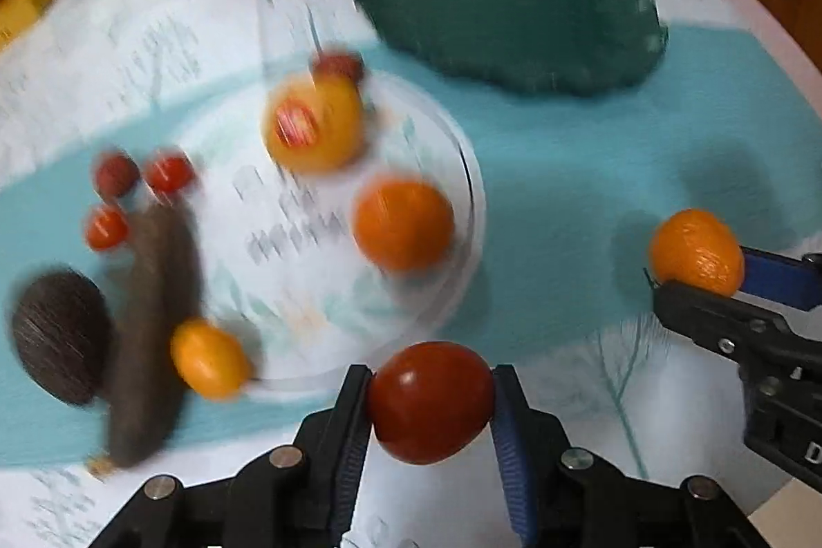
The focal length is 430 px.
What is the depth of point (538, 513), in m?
0.063
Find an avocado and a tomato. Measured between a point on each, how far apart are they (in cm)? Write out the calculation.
Avocado: at (59, 325), depth ≈ 13.6 cm
Tomato: at (432, 397), depth ≈ 10.1 cm
Gap across the image ≈ 16.4 cm
Depth gap = 13.6 − 10.1 = 3.5 cm
Straight-line distance = √(gap across the image² + depth gap²) = √(16.4² + 3.5²) = 16.8 cm
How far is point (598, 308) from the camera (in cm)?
19.5
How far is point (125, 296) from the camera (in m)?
0.161
